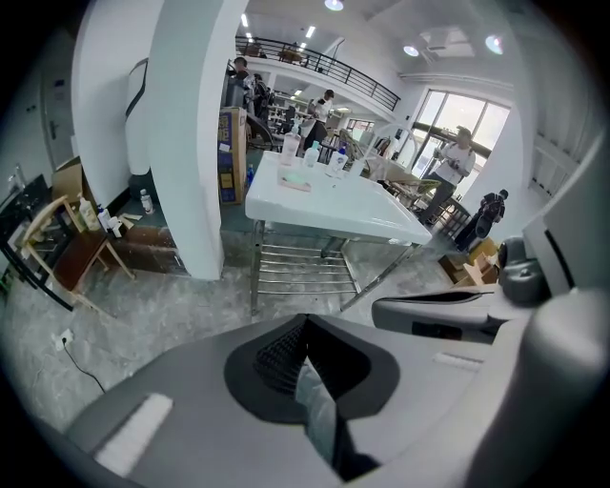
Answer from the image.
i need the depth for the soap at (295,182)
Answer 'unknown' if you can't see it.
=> approximately 55 cm
